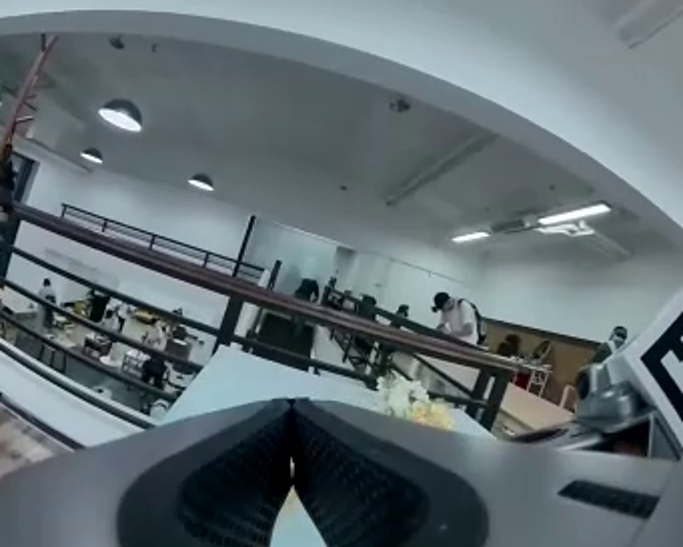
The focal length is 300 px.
| the spot at pixel <459, 269>/the spot at pixel <355, 39> farther from lens | the spot at pixel <459, 269> |
| measured depth of the spot at pixel <547, 165> | 375.0 centimeters |
| depth at the spot at pixel <23, 373> | 106.0 centimeters |
| the spot at pixel <285, 381> ↔ the spot at pixel <547, 165> distance | 451.2 centimeters |
| the spot at pixel <23, 373>–the spot at pixel <479, 35> distance | 308.2 centimeters |
| the spot at pixel <193, 31> to the spot at pixel <459, 269> straight line | 653.3 centimeters |
| estimated depth of the spot at pixel <479, 35> | 132.2 centimeters |
| camera range to the spot at pixel <193, 31> | 114.9 centimeters |
